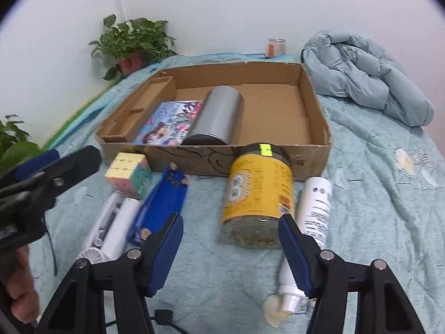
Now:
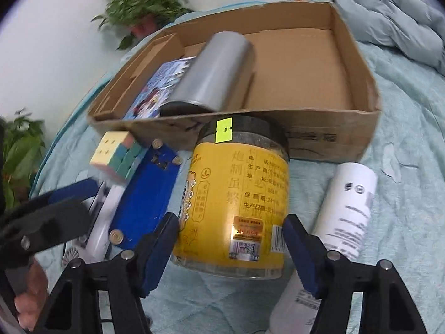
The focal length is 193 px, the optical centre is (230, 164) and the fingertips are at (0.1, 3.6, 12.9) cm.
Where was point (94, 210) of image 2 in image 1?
[108, 220]
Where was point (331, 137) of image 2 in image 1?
[301, 162]
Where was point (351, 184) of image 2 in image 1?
[317, 188]
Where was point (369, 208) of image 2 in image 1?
[329, 202]
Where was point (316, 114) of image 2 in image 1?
[291, 147]
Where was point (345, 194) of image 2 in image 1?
[313, 194]
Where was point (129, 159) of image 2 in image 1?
[143, 177]
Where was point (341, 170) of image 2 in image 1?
[309, 182]
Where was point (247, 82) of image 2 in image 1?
[240, 124]
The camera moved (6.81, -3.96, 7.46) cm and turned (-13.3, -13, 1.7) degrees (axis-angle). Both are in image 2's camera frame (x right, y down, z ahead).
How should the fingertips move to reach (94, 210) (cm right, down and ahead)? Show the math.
Match in image 1: (108, 220)
Lens distortion: too large to triangulate
Depth by eye ≈ 21.1 cm
Right of the camera ≈ -18.8 cm
Down from the camera ≈ 6.4 cm
Offset = (right, down, depth) − fingertips = (-18.8, 6.4, 21.1) − (0.1, 3.6, 12.9) = (-18.9, 2.8, 8.2) cm
Between the fingers? no
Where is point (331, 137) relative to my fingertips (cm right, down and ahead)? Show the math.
Match in image 1: (301, 162)
Lens distortion: too large to triangulate
Depth by eye ≈ 14.9 cm
Right of the camera ≈ 8.7 cm
Down from the camera ≈ -2.3 cm
Offset = (right, down, depth) − fingertips = (8.7, -2.3, 14.9) − (0.1, 3.6, 12.9) = (8.6, -5.9, 2.0) cm
Between the fingers? no
